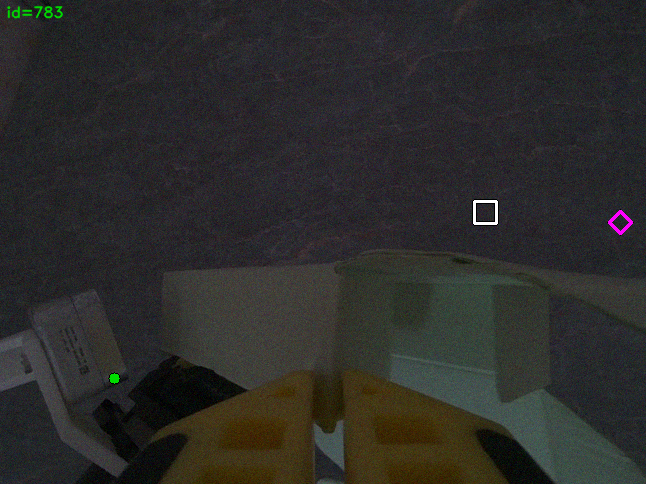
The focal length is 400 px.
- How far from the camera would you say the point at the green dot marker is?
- 6.2 in.
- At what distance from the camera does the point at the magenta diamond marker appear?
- 12.0 in.
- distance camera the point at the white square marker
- 13.1 in.
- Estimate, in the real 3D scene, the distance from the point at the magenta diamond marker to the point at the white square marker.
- 3.9 in.
